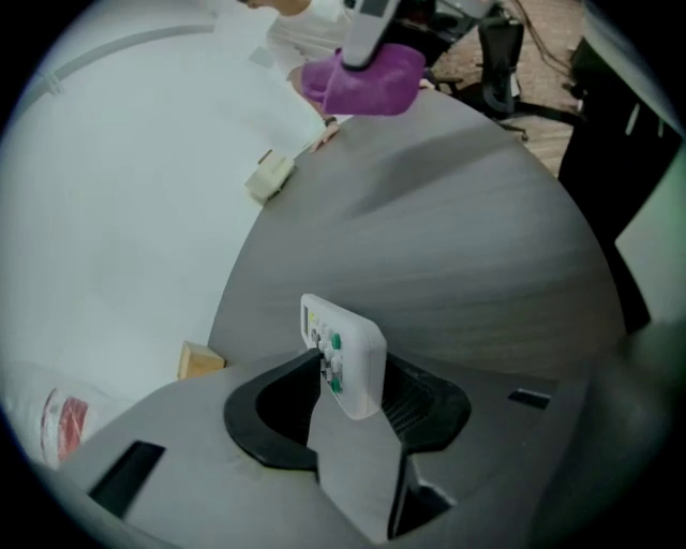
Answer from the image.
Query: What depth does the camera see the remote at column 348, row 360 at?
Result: 7.2 centimeters
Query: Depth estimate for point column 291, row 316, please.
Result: 21.2 centimeters
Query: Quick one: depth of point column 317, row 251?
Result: 23.8 centimeters
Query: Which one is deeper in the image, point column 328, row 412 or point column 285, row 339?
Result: Point column 285, row 339
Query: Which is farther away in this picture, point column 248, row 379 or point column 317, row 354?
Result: Point column 248, row 379
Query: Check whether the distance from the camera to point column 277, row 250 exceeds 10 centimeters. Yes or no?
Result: Yes
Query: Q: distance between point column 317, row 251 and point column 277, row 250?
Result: 14.5 centimeters
